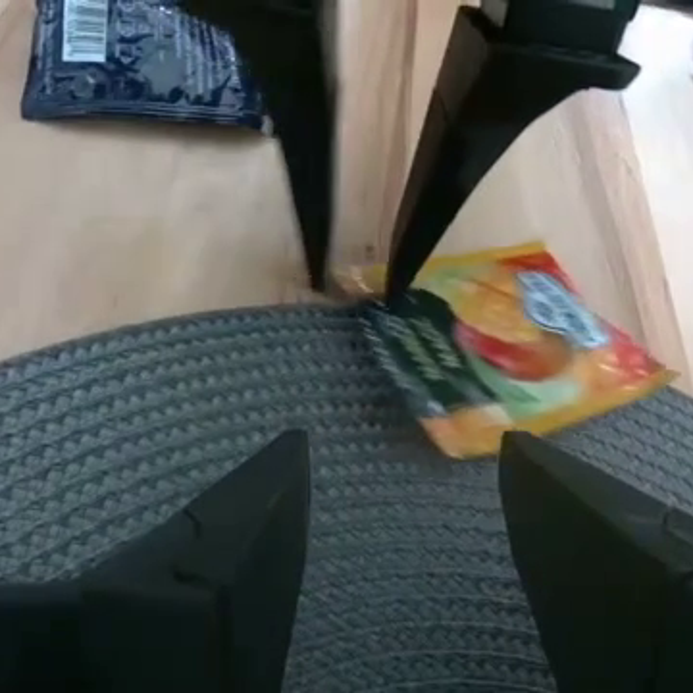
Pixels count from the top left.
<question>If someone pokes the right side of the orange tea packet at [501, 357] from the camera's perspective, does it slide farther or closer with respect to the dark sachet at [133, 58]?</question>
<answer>closer</answer>
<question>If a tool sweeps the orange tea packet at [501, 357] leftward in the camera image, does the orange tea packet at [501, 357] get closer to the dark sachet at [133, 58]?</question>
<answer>yes</answer>
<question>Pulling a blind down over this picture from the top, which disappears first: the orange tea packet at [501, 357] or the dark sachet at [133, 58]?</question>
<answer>the dark sachet</answer>
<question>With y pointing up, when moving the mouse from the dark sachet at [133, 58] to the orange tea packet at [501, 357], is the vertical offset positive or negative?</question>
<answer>negative</answer>
